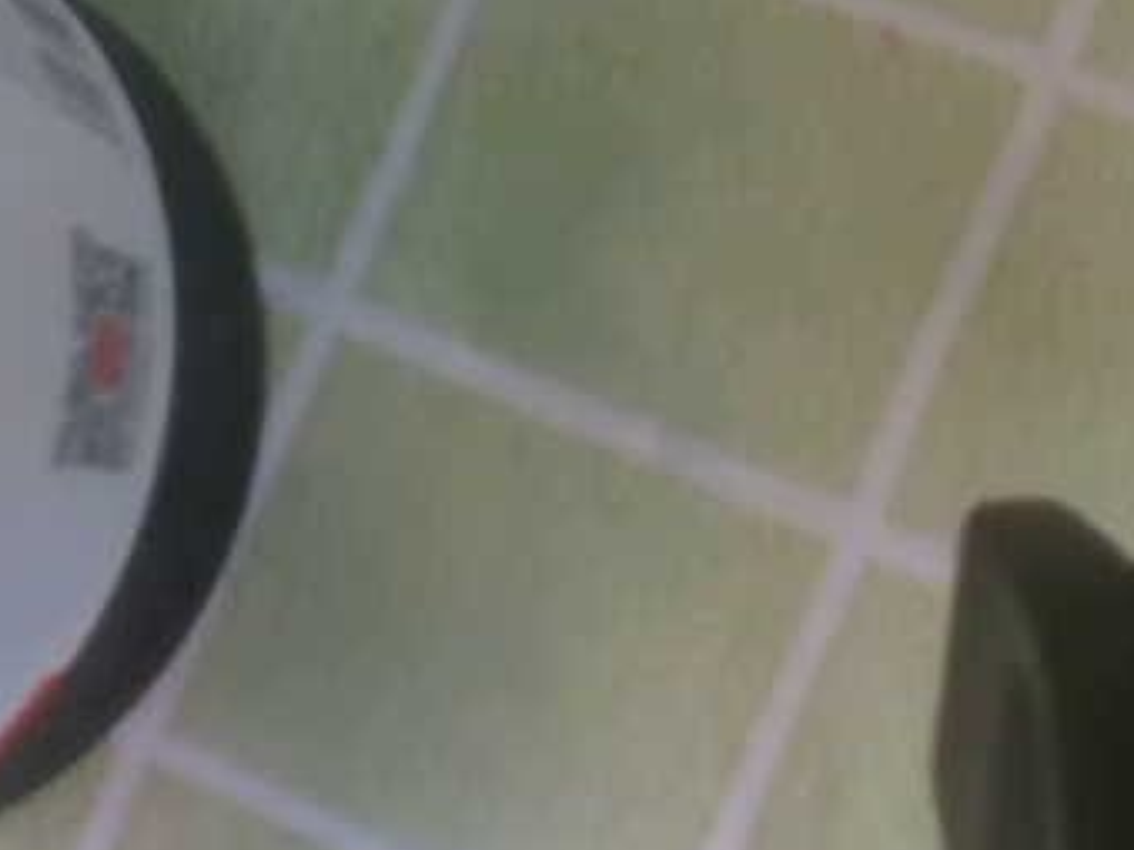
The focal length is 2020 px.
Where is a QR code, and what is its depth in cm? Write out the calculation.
Location: (105, 393)
Endpoints: (94, 471), (115, 248)
Span in pixels = sqrt((115 - 94)^2 + (471 - 248)^2) = 224 px
Physical span: about 1.5 cm
Depth = focal length * physical span / span in pixels = 2020 * 1.5 / 224 = 13.5 cm
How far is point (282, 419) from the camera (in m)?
0.180
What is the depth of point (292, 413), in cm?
17.9
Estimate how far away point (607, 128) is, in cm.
17.8
